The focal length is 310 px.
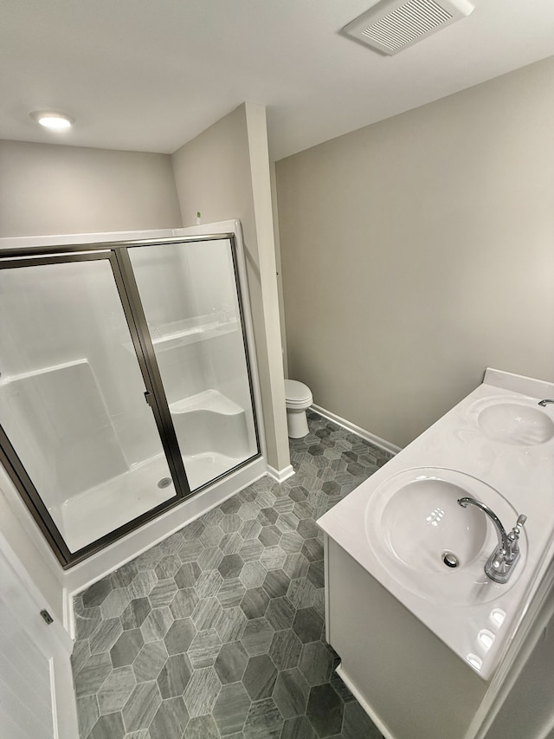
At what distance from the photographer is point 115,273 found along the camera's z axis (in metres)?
1.59

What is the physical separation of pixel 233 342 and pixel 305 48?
153 cm

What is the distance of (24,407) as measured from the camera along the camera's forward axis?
6.51ft

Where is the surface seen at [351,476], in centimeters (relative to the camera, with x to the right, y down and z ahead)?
(56, 80, 228)

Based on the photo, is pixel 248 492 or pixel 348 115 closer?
pixel 348 115

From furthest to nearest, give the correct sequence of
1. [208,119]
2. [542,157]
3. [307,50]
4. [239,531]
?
[239,531] → [208,119] → [542,157] → [307,50]

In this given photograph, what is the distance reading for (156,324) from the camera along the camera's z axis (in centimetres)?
244

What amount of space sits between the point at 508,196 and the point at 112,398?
275 cm

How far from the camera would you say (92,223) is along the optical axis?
2.03 metres

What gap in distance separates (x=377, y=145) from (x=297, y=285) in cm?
118

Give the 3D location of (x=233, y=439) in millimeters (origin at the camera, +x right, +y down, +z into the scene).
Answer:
(-348, 558, 2430)

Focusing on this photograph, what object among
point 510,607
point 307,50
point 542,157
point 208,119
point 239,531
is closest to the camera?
point 510,607

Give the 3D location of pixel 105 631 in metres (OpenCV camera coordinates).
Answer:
(-0.84, 1.28, 1.50)

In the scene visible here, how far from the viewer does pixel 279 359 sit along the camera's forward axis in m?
2.04

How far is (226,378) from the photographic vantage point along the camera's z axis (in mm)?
2473

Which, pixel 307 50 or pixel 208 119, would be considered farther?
pixel 208 119

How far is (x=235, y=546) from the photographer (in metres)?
1.85

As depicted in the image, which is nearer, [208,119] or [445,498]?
[445,498]

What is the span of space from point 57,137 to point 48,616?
7.73 feet

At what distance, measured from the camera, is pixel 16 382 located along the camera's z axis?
1963 mm

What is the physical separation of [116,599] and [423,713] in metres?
1.49

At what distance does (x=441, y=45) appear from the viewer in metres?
1.11

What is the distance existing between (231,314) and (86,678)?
1980mm
